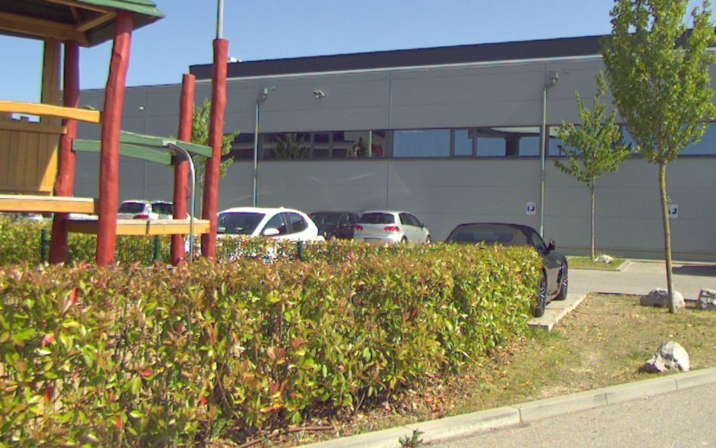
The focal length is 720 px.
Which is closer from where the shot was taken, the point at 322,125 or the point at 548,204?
the point at 548,204

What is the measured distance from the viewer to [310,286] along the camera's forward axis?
4.64 m

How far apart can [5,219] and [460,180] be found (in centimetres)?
1804

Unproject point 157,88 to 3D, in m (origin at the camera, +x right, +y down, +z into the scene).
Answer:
(-9.16, -5.94, 32.83)

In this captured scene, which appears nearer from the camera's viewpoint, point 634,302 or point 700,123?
point 700,123

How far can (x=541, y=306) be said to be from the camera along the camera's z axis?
1108 cm

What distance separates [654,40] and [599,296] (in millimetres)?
4390

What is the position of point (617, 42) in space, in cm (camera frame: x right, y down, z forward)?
(404, -271, 1121)

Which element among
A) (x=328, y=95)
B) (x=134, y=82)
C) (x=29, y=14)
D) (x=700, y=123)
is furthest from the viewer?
(x=134, y=82)

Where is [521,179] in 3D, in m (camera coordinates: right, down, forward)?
(5.94, -1.56, 26.41)

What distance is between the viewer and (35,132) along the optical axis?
765cm

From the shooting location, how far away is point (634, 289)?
13406 mm

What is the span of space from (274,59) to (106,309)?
204 ft

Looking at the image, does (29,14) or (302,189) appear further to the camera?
(302,189)

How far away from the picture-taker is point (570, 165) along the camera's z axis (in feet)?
75.2

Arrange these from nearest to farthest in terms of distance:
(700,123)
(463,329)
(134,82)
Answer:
1. (463,329)
2. (700,123)
3. (134,82)

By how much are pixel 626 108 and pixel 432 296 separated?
285 inches

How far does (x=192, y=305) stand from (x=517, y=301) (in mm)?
4923

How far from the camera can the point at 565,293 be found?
12.9 m

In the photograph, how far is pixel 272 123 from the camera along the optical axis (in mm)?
30438

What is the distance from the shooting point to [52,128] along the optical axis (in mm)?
7751

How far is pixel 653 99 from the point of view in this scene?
10417 mm

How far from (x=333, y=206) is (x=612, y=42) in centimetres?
1894
